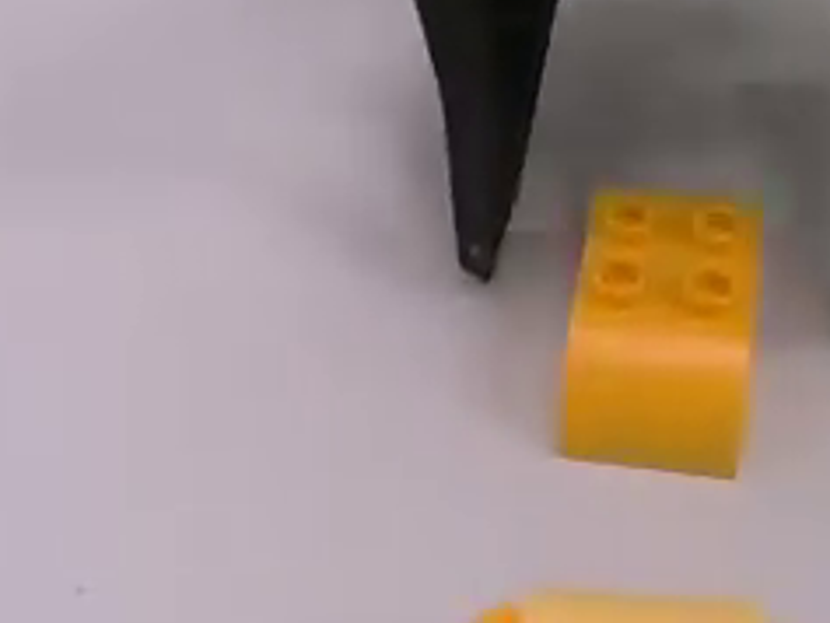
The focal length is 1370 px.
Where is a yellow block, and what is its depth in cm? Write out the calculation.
Position in the image: (670, 267)
Opposite edges: (647, 468), (677, 197)
Span in pixels = sqrt((677 - 647)^2 + (468 - 197)^2) = 273 px
Physical span ≈ 5.2 cm
Depth = focal length * physical span / span in pixels = 1370 * 5.2 / 273 = 26.1 cm
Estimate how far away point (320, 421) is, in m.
0.25
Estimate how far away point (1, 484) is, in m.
0.25
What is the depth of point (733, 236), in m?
0.25
